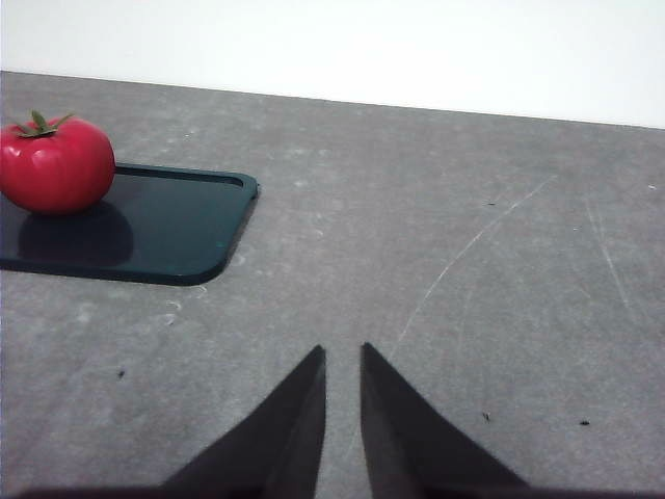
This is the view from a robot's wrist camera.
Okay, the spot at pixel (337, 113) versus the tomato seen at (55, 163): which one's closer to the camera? The tomato seen at (55, 163).
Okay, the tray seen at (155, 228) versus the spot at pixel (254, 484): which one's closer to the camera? The spot at pixel (254, 484).
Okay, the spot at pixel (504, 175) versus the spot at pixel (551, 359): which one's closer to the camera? The spot at pixel (551, 359).
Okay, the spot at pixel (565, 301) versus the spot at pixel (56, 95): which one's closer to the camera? The spot at pixel (565, 301).
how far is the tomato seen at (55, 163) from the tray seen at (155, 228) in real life 8 cm.
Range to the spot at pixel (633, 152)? 60 cm.
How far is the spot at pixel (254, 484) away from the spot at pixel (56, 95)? 69 cm.
